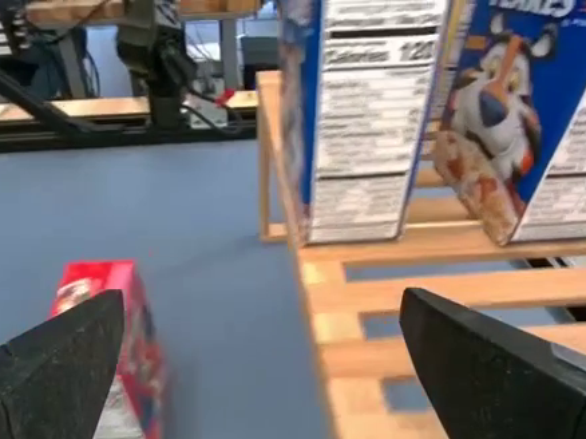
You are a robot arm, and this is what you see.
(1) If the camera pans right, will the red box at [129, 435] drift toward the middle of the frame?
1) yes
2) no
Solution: 2) no
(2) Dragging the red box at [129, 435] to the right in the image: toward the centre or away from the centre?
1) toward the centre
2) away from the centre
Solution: 1) toward the centre
